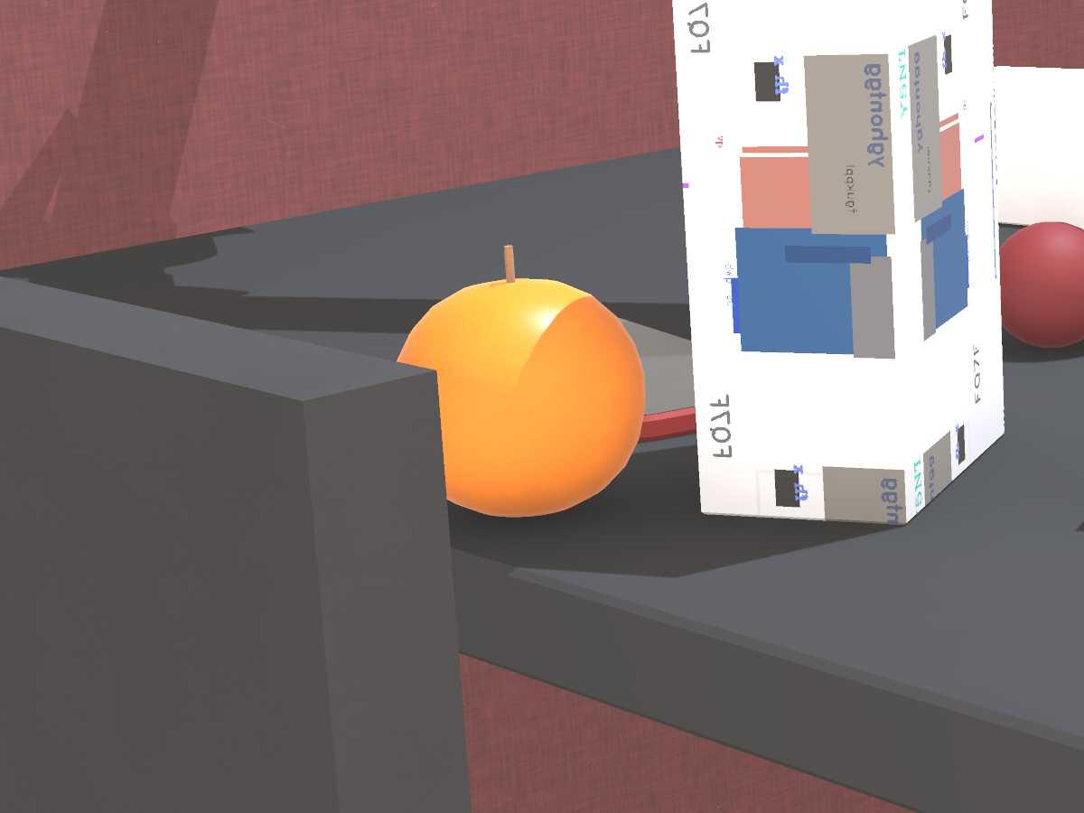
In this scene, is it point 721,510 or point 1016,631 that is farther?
point 721,510

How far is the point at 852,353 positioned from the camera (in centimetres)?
72.1

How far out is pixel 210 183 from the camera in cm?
135.6

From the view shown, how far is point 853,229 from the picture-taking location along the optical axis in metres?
0.713

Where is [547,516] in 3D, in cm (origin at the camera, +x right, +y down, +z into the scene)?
(0.2, 3.1, 76.1)

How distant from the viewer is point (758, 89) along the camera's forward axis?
0.715 m

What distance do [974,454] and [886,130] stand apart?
12.3 centimetres

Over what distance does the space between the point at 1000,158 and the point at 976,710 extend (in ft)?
1.997

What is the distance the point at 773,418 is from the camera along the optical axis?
0.735m

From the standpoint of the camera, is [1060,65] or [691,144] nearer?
[691,144]

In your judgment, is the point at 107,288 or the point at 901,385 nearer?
the point at 901,385

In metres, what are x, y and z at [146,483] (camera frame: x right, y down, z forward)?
(-0.052, 0.010, 0.361)

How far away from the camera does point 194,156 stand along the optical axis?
1348mm

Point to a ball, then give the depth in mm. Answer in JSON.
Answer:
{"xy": [1043, 285], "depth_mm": 903}

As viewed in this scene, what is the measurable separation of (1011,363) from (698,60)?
0.233m

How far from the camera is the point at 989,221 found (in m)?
0.791

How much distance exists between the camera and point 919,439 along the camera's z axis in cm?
73.4

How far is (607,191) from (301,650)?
100.8 centimetres
